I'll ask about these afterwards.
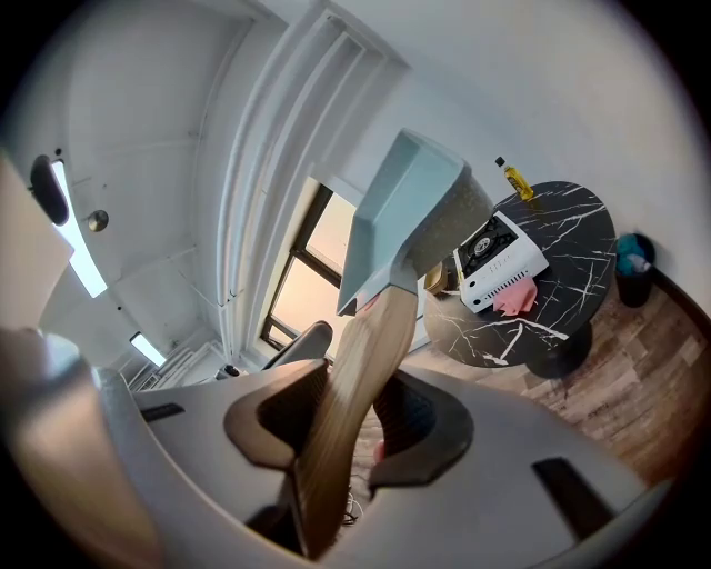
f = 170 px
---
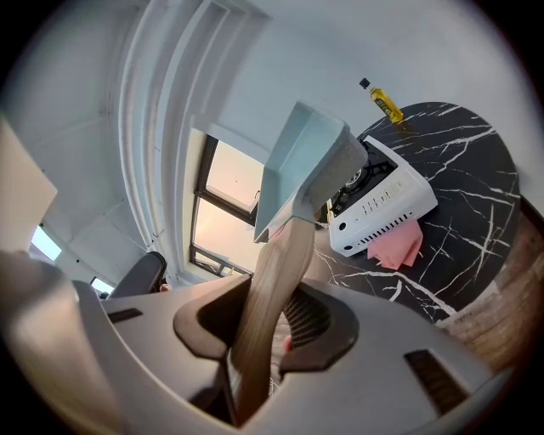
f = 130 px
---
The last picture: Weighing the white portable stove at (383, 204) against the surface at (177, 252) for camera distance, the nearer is the white portable stove at (383, 204).
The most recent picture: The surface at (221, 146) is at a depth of 1.27 meters.
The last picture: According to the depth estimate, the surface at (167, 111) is 0.73 meters from the camera.
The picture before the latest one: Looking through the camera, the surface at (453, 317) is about 0.56 meters away.
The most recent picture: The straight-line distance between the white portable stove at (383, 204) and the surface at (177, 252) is 3.41 meters.
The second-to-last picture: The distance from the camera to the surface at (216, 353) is 3.21 meters.
